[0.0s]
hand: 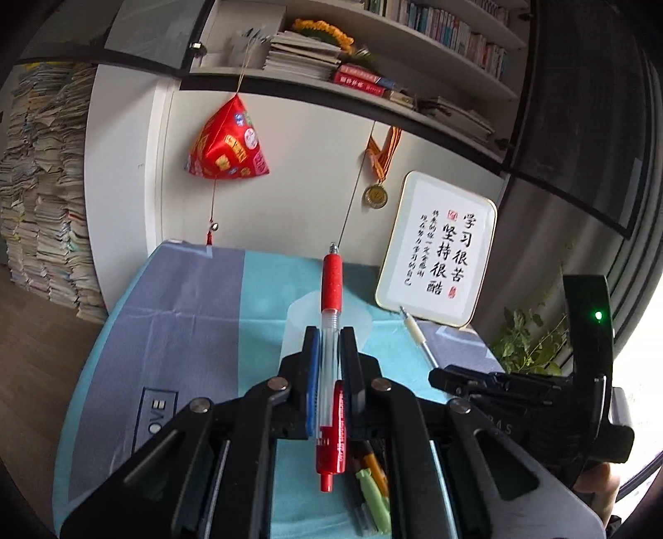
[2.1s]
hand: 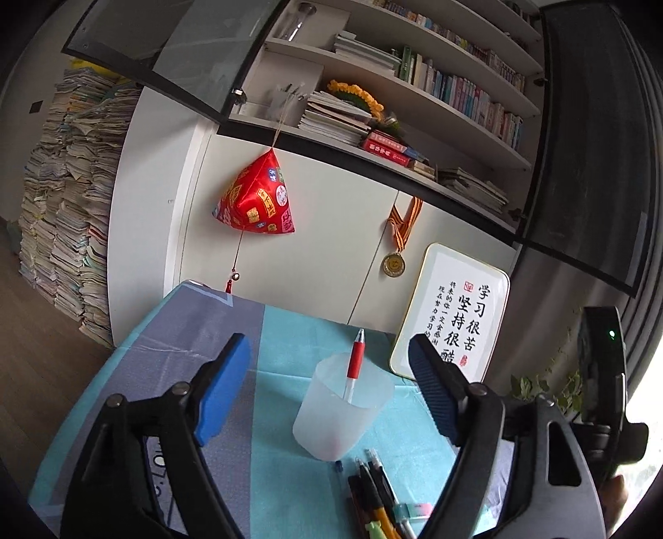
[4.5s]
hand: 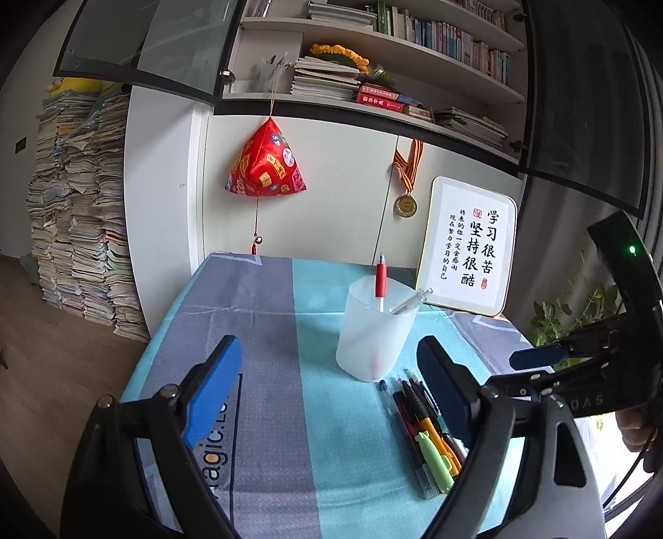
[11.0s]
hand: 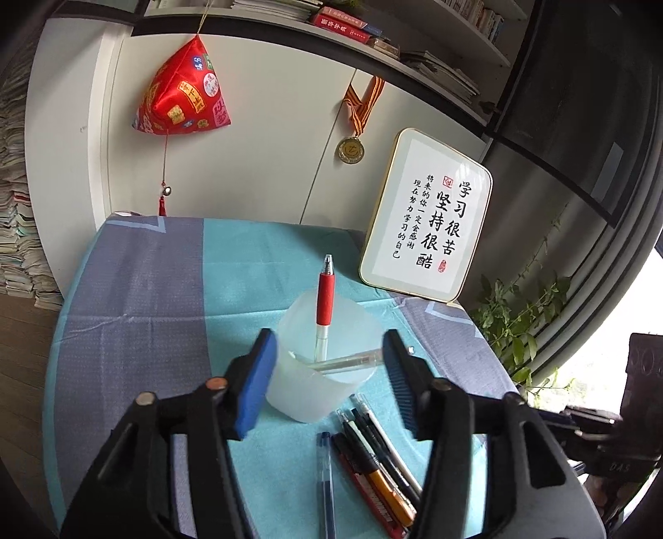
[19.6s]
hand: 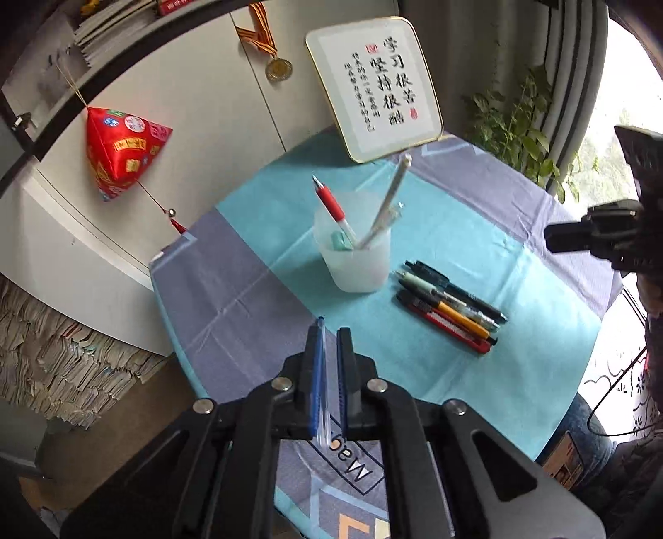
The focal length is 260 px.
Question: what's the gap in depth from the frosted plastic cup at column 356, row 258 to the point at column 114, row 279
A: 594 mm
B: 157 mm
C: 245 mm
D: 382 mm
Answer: C

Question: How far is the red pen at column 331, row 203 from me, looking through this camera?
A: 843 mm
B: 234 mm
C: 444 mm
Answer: B

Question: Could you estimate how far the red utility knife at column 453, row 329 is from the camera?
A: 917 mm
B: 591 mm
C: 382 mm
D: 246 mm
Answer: D

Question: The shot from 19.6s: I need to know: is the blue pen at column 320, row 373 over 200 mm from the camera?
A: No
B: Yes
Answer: A

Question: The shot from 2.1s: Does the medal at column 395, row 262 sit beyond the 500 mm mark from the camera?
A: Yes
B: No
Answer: A

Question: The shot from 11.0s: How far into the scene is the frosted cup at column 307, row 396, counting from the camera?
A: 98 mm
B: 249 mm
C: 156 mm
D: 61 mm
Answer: C

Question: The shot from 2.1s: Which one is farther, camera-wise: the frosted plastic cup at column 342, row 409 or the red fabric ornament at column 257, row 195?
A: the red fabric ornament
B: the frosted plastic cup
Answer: A

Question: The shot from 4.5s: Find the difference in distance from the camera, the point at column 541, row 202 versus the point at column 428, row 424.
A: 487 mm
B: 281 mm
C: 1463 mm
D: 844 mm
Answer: A

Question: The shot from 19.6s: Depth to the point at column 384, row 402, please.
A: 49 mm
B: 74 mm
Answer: B

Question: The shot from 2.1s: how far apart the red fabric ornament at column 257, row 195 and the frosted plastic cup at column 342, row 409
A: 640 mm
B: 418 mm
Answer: B

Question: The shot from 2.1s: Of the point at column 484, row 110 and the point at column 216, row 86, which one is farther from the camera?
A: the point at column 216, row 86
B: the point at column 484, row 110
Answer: B

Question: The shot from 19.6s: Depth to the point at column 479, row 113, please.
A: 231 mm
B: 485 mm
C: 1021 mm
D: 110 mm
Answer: B

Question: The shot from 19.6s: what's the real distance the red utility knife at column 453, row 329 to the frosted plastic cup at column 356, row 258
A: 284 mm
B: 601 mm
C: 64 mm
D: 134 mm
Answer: D

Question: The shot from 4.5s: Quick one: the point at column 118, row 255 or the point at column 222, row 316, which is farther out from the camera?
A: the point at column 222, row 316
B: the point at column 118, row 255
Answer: B

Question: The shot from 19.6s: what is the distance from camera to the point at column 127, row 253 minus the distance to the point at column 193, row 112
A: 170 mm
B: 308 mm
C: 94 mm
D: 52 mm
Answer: C

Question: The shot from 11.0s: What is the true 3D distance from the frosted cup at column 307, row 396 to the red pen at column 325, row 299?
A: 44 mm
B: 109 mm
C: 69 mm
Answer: C

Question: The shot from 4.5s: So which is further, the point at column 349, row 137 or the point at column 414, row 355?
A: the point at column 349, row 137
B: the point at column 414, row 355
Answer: A

